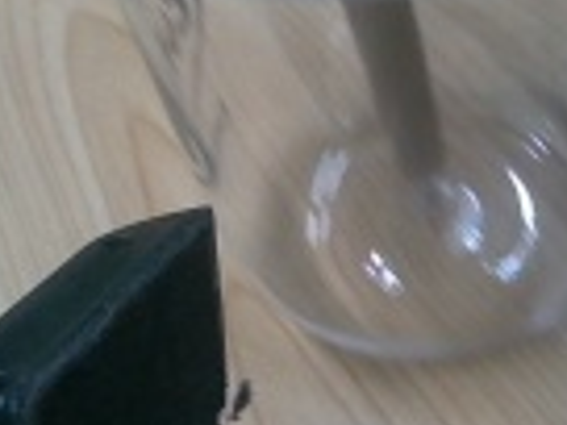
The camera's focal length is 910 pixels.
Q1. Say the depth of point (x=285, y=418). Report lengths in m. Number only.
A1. 0.149

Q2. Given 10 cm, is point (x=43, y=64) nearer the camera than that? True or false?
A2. false

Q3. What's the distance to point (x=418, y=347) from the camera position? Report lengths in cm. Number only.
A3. 14.5

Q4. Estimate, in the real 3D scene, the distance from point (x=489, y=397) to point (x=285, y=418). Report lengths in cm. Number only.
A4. 3.3

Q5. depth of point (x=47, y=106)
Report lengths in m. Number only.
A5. 0.207

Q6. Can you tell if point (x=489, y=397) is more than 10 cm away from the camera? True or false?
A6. true

